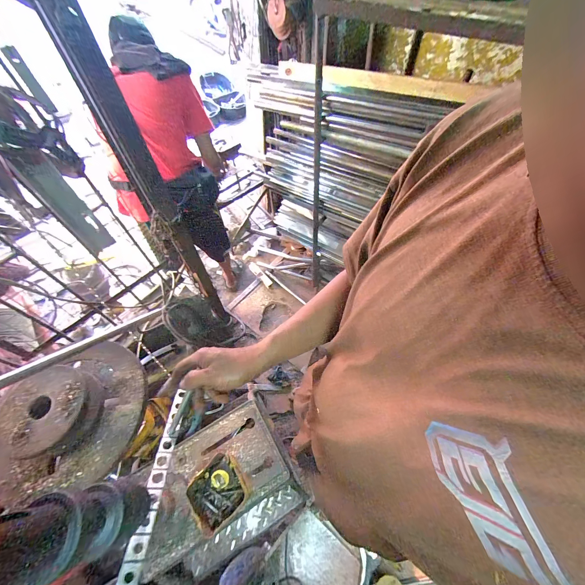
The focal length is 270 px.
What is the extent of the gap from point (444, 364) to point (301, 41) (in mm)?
1464

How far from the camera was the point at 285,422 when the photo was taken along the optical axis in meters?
1.192

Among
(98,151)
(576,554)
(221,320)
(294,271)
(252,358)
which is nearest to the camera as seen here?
(576,554)

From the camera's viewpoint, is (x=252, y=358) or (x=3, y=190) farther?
(x=3, y=190)

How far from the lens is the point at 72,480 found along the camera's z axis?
0.382 meters

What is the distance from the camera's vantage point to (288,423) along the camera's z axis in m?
1.193

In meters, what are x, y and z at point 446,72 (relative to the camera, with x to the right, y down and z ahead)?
(0.616, -0.884, 1.056)

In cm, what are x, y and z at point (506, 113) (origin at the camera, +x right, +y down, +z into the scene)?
(14.9, -12.4, 18.3)

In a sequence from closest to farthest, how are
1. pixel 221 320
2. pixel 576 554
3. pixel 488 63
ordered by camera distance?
pixel 576 554 → pixel 488 63 → pixel 221 320

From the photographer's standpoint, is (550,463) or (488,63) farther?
(488,63)

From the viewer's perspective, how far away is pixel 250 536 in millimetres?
815

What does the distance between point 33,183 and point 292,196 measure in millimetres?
841

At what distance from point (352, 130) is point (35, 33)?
69.8 cm

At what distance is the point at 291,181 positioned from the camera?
3.631 feet

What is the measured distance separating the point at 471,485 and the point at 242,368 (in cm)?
28.0

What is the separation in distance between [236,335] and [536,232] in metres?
1.352

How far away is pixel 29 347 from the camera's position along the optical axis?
0.740m

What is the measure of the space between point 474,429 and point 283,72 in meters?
0.996

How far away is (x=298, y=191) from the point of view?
1140 millimetres

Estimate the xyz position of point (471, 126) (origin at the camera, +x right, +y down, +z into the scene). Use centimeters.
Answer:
(13.5, -12.5, 19.9)

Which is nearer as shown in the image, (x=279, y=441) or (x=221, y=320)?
(x=279, y=441)

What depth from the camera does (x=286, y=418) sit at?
3.982ft

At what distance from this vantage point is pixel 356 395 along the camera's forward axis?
278 millimetres
